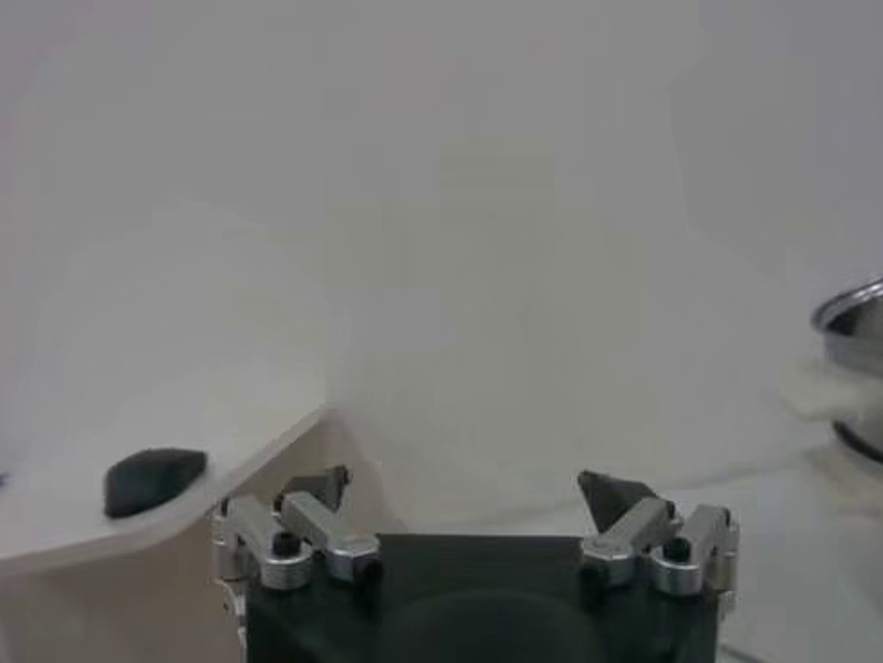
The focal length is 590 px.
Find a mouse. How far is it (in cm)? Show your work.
Location: (154, 474)
Edges: (106, 493), (206, 460)
Size in pixels = √((206 - 106)² + (493 - 460)²) = 105 px
Real size ≈ 8.6 cm
Distance = focal length × real size / size in pixels = 590 × 8.6 / 105 = 48.3 cm
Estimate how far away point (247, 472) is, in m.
0.546
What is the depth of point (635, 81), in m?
0.615
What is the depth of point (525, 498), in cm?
72.7
